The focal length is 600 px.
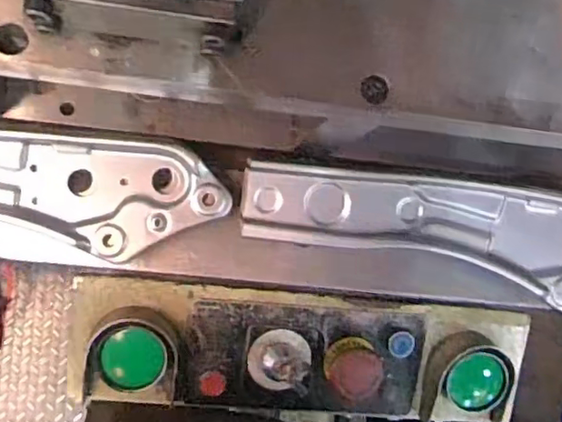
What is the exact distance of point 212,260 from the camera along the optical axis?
2.036 ft

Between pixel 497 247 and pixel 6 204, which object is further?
pixel 497 247

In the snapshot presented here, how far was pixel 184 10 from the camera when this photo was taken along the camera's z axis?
1.144 ft

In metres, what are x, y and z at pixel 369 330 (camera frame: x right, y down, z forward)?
(0.097, 0.131, 0.659)

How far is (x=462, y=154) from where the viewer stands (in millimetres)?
654

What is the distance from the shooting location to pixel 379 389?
66.1cm

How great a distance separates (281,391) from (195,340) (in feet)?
0.351

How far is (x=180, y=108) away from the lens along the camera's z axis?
22.76 inches

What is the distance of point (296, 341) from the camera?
2.118ft

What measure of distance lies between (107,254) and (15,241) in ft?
0.371

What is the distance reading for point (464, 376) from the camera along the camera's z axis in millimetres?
743

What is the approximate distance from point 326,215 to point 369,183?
0.169 ft

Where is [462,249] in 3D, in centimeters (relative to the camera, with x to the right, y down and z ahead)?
(18.3, 3.9, 61.4)

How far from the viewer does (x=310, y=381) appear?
648 millimetres

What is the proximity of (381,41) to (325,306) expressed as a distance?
31.8 centimetres

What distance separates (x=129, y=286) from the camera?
0.612 meters

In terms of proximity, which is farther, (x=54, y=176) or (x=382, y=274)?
(x=382, y=274)

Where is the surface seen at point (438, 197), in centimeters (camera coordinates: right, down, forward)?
(15.5, -1.3, 59.9)

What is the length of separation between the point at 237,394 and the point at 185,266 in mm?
152

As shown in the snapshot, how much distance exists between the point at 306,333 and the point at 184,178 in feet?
0.713

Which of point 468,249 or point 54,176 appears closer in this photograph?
point 54,176
